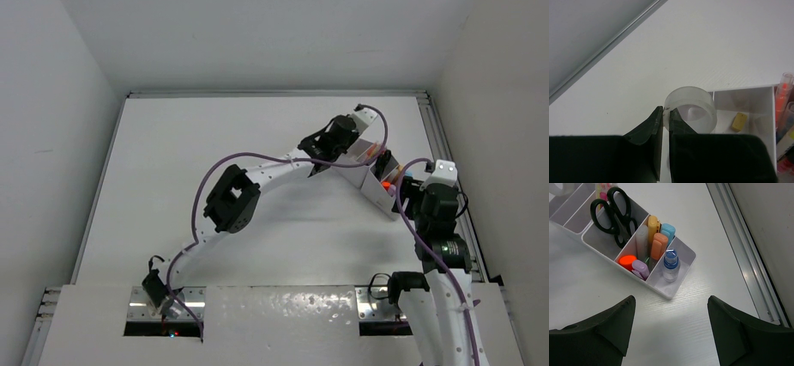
Operator: Check if the scissors @ [612, 215] is closer to camera than pixel [700, 336]. Reply YES or NO.
Robot: YES
Operator: Pixel [729, 311] from the scissors @ [612, 215], distance? Answer in a sentence.
Robot: Measured in 3D, the distance from pixel [729, 311] to the scissors @ [612, 215] is 0.198 m.
Operator: Checking: how far is pixel [720, 222] from my camera right now? Answer in a sentence.
Robot: The camera sees pixel [720, 222] at a depth of 0.358 m.
Operator: Looking at this photo, would you say pixel [729, 311] is nearer to the camera than pixel [693, 295]? Reply YES or NO.
Robot: YES
Operator: 0.55 m: is pixel [561, 222] farther than that from the camera? Reply YES or NO.
Robot: NO
Operator: In this picture, how far from the camera is pixel [634, 307]? Answer in a sentence.
Robot: Pixel [634, 307] is at a depth of 0.145 m.
Operator: Camera distance of pixel [690, 307]? Answer in a sentence.
Robot: The distance from the camera to pixel [690, 307] is 0.311 m.
